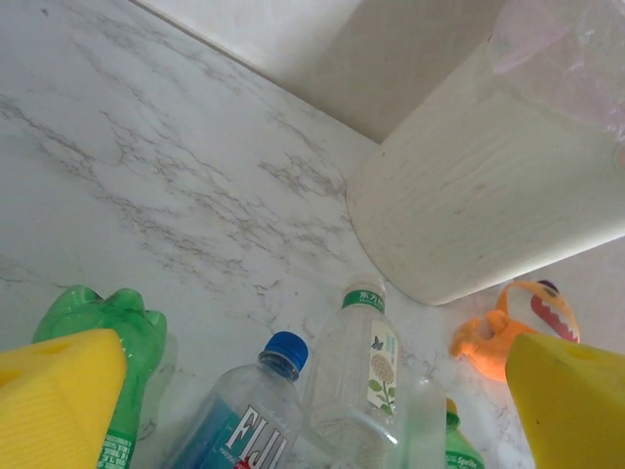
Operator: How far is the green bottle near column 145, row 344 from the end effector fingertips, in mm?
Robot: 140 millimeters.
Operator: How far is the Fiji bottle near column 244, row 410 from the end effector fingertips, in mm?
Robot: 138 millimeters.
